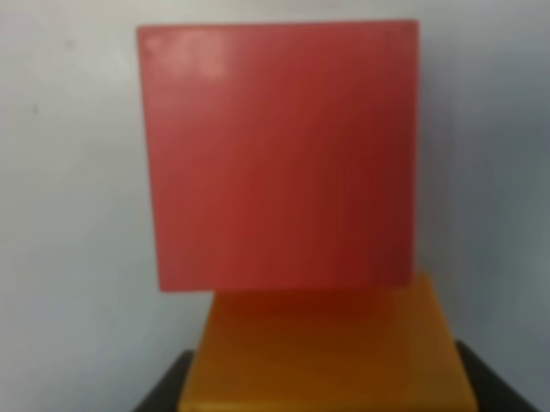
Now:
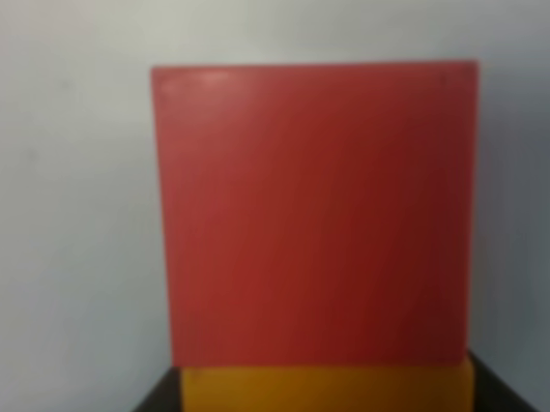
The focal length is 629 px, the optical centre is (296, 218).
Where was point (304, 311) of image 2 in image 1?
[282, 231]
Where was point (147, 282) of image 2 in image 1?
[139, 224]
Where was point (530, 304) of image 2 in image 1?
[480, 249]
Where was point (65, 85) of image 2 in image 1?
[68, 42]
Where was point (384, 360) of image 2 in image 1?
[349, 275]
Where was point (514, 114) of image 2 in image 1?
[468, 78]
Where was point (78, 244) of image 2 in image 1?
[76, 189]
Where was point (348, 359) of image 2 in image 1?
[319, 274]
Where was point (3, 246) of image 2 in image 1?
[7, 189]
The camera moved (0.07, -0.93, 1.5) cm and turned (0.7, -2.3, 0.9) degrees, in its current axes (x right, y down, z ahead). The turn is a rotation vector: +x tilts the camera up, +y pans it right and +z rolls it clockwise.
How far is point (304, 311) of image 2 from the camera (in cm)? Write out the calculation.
Same point in image 1: (282, 231)
Lens distortion: small
Corrected for the turn = (282, 231) rotated by (-0.7, 2.3, -0.9) degrees = (308, 239)
Parallax in y = 239 − 311 = -72 px
Pixels from centre = 239 − 218 = 21 px
Depth = (focal length × move down − pixels from centre × move ahead) ÷ parallax = (629 × (-0.93) − 21 × 1.5) ÷ (-72) = (-584.97 − 31.5) ÷ (-72) = -616.47 ÷ (-72) = 8.6 cm
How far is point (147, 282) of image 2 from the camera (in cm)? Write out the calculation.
Same point in image 1: (139, 224)
Lens distortion: small
Corrected for the turn = (139, 224) rotated by (-0.7, 2.3, -0.9) degrees = (166, 234)
Parallax in y = 234 − 282 = -48 px
Pixels from centre = 234 − 218 = 16 px
Depth = (focal length × move down − pixels from centre × move ahead) ÷ parallax = (629 × (-0.93) − 16 × 1.5) ÷ (-48) = (-584.97 − 24) ÷ (-48) = -608.97 ÷ (-48) = 12.7 cm
